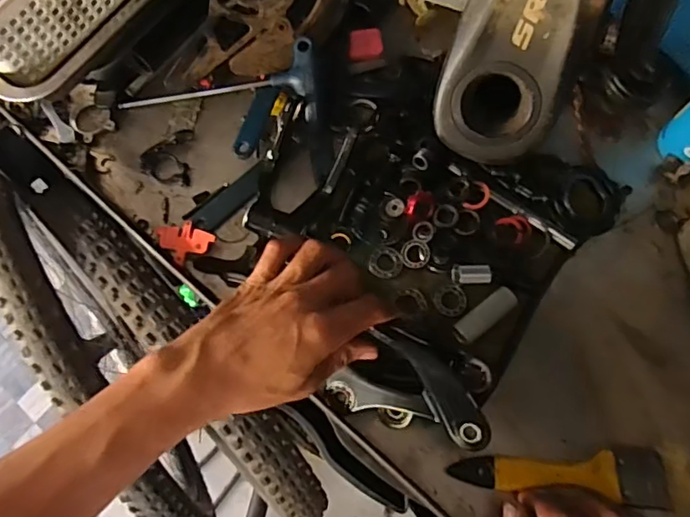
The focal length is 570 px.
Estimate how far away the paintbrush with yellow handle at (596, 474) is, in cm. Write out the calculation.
Opposite edges: (446, 468), (671, 494)
Real size ≈ 16.1 cm
Size in pixels = √((671 − 446)² + (494 − 468)²) = 226 px
Distance = focal length × real size / size in pixels = 570 × 16.1 / 226 = 40.6 cm
